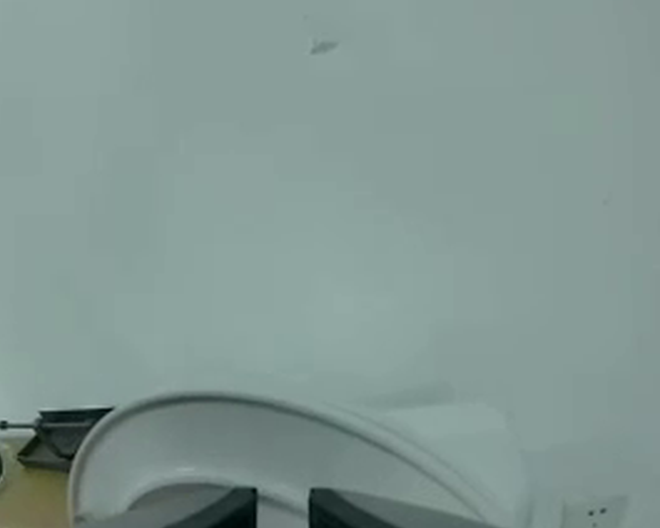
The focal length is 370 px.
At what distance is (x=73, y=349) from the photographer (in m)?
0.503

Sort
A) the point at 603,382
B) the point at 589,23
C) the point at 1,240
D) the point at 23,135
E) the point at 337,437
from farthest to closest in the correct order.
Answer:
the point at 1,240 → the point at 23,135 → the point at 603,382 → the point at 589,23 → the point at 337,437

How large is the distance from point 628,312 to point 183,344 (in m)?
0.508

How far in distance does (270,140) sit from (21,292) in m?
0.502

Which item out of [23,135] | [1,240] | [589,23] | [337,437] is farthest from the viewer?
[1,240]

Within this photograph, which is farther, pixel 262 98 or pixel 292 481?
pixel 262 98

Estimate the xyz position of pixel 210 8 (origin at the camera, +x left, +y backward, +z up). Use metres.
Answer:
(0.121, -0.357, 0.280)

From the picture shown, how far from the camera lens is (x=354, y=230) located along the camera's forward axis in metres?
0.376

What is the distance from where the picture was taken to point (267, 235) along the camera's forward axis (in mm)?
396

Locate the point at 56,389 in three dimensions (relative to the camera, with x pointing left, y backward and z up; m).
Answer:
(0.479, -0.533, -0.217)

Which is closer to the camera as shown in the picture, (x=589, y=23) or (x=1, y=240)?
(x=589, y=23)

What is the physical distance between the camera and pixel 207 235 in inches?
16.19

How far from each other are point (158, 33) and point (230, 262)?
0.924 feet

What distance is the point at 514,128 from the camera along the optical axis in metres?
0.327

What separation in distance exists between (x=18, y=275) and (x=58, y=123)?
0.884 feet

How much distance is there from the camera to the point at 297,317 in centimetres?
40.8

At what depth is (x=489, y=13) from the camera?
0.309 m

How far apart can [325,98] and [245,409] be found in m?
0.296

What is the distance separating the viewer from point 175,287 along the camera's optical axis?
435mm

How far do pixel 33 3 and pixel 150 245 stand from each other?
41.8 cm

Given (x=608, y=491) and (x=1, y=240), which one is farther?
(x=1, y=240)

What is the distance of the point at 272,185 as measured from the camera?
385 millimetres

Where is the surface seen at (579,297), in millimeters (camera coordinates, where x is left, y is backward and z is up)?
(-246, -343, -29)
